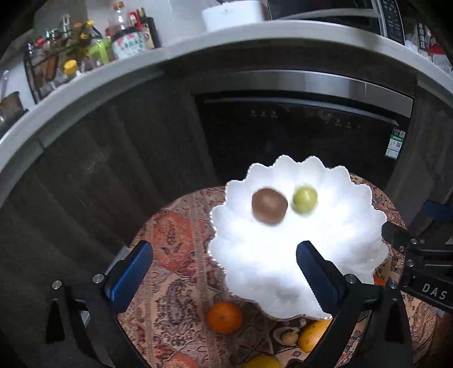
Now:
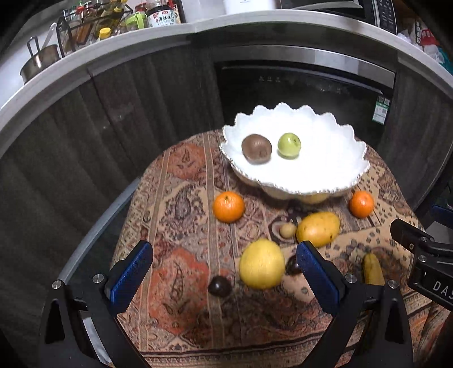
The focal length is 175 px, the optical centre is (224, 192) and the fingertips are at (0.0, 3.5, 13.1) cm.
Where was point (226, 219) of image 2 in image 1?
[223, 331]
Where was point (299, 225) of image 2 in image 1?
[302, 334]
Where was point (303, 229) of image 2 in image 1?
[305, 342]
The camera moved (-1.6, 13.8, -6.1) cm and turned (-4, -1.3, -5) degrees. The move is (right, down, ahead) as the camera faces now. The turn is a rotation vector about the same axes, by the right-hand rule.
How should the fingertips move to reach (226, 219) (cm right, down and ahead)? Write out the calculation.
Same point in image 1: (223, 331)
Lens distortion: too large to triangulate
Depth by eye: about 25.6 cm
Right of the camera = (x - centre x) * depth / focal length = (226 - 224) * 25.6 / 175 = 0.3 cm
Down from the camera = (y - centre y) * depth / focal length = (219 - 192) * 25.6 / 175 = 3.9 cm
Offset = (right, down, depth) - fingertips = (0.3, 3.9, 25.6) - (0.0, 3.5, 13.1) = (0.3, 0.4, 12.5) cm
If I closed now, would that point be between the fingertips? no
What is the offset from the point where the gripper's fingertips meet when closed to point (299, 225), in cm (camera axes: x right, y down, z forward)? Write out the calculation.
Same point in image 1: (302, 334)
Lens distortion: too large to triangulate
Depth by eye: about 22.1 cm
Right of the camera: about 10.3 cm
Down from the camera: about 4.6 cm
Offset = (right, down, depth) - fingertips = (10.3, 4.6, 22.1) - (0.0, 3.5, 13.1) = (10.3, 1.1, 9.0) cm
If I closed now, would that point be between the fingertips? no
